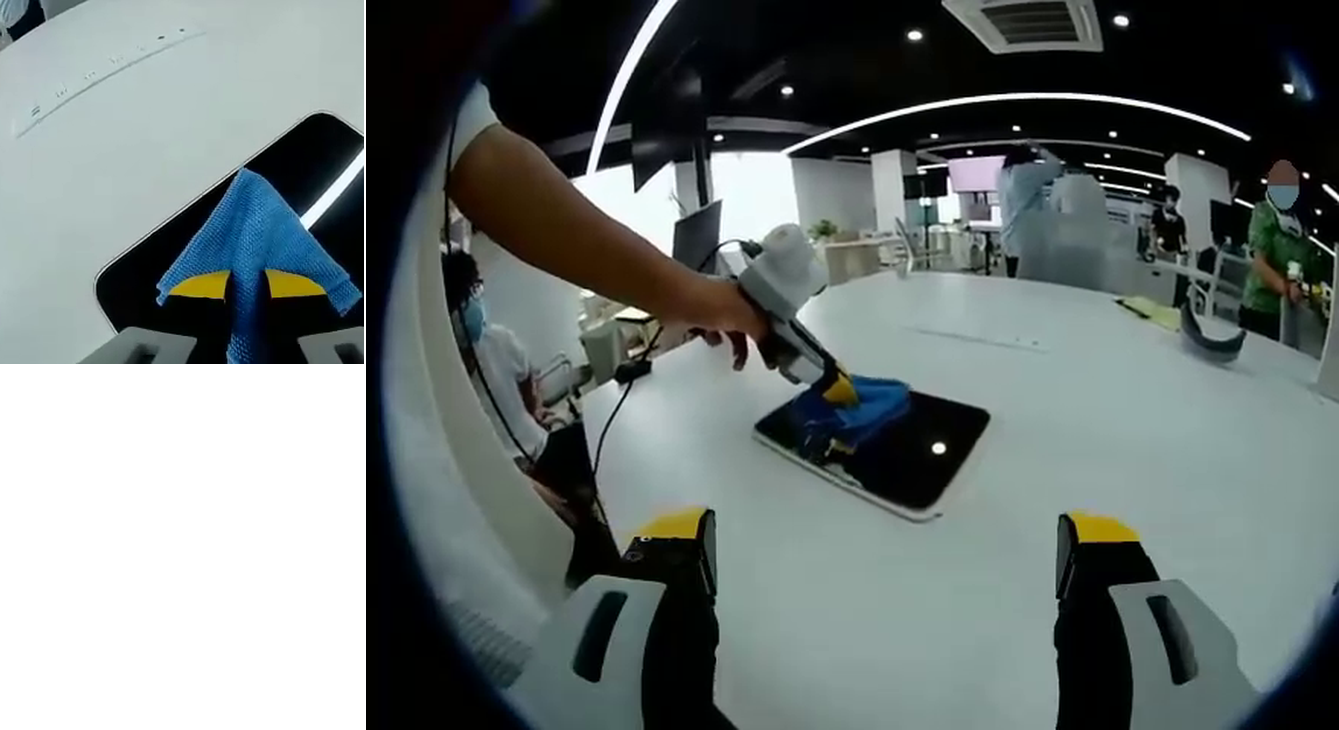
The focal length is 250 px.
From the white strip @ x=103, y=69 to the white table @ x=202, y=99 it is 16 cm.
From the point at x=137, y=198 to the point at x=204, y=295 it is 10 cm.
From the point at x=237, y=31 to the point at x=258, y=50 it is 6 cm.
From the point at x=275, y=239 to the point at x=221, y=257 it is 3 cm.
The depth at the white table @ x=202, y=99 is 22 cm.
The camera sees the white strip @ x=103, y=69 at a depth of 29 cm.
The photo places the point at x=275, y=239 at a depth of 12 cm.
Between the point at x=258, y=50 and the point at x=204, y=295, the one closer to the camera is the point at x=204, y=295.
